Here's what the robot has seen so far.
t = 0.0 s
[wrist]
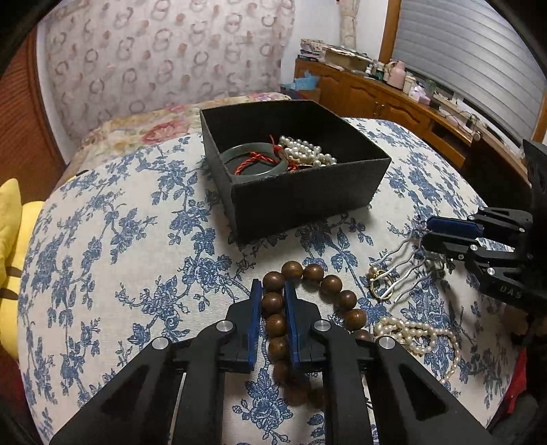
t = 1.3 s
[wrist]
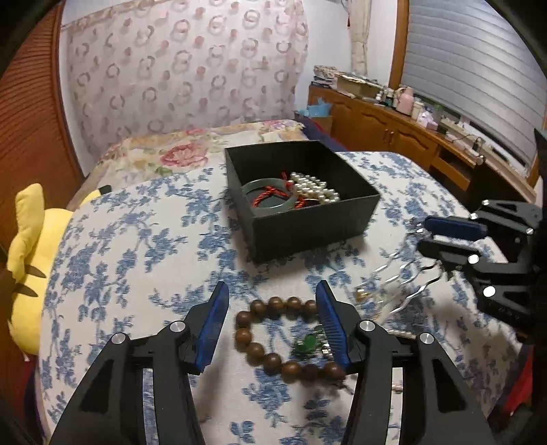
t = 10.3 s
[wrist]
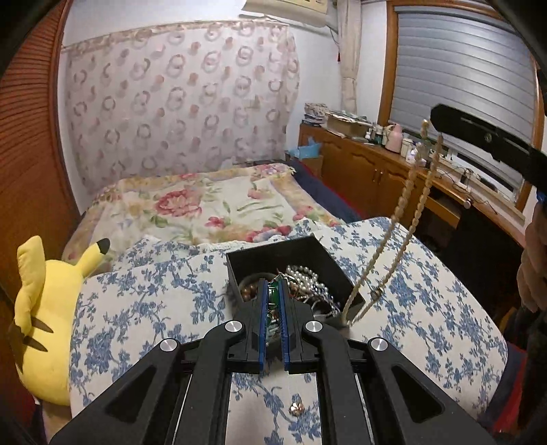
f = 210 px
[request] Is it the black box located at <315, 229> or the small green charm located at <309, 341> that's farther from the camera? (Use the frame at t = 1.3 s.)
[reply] black box
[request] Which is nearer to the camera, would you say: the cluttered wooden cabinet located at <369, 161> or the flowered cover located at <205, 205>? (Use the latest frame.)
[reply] flowered cover
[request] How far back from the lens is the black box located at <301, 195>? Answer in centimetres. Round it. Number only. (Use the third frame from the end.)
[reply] 13
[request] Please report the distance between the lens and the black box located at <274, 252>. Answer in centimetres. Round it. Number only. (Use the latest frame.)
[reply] 29
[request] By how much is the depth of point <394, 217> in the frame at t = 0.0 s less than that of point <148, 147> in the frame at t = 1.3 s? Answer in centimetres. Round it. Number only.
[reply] 82
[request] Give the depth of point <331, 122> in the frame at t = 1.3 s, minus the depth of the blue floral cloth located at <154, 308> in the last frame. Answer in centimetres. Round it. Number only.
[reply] 147
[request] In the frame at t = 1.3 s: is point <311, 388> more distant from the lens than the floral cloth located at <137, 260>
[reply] No
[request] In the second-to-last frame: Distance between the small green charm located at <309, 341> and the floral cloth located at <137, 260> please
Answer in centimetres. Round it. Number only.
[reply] 18
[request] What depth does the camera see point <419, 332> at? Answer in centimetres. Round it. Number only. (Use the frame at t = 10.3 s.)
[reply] 23
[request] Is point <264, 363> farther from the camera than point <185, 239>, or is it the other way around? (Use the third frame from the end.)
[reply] point <185, 239>
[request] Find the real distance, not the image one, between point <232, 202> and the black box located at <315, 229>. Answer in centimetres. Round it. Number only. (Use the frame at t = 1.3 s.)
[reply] 11
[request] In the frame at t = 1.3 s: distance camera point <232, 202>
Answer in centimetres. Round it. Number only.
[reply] 25
